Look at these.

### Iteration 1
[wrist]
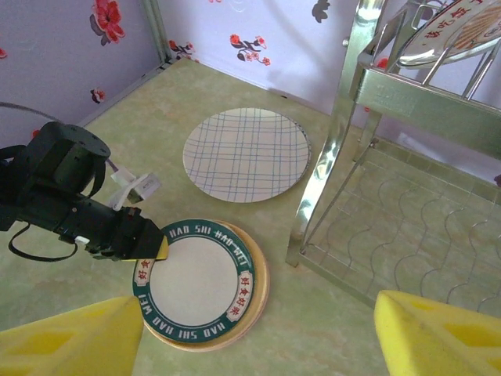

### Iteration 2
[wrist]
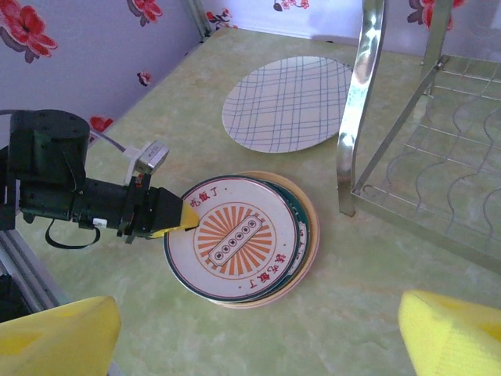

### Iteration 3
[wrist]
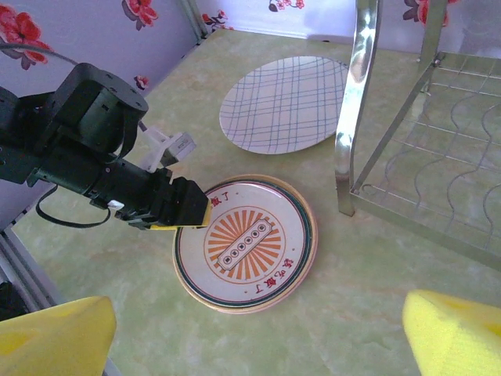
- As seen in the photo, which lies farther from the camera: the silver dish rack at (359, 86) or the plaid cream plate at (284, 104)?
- The plaid cream plate.
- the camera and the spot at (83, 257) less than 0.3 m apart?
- No.
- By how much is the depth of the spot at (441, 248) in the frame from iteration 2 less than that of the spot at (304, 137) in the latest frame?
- 0.168 m.
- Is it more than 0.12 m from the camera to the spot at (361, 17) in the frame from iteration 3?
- Yes.
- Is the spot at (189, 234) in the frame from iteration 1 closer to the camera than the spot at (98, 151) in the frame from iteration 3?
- No.
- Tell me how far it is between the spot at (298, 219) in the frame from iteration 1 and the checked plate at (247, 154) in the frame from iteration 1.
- 0.264 m.
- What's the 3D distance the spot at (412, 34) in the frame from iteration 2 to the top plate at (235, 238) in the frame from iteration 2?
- 0.481 m.
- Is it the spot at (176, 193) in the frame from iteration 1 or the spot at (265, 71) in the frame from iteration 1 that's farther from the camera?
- The spot at (265, 71) in the frame from iteration 1.
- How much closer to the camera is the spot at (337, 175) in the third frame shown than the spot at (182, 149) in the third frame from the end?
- 0.299 m.
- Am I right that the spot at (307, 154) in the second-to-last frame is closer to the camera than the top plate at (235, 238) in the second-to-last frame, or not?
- No.
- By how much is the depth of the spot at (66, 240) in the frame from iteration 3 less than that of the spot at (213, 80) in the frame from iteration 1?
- 0.236 m.
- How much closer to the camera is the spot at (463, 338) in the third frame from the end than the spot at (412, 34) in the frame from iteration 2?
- 0.472 m.
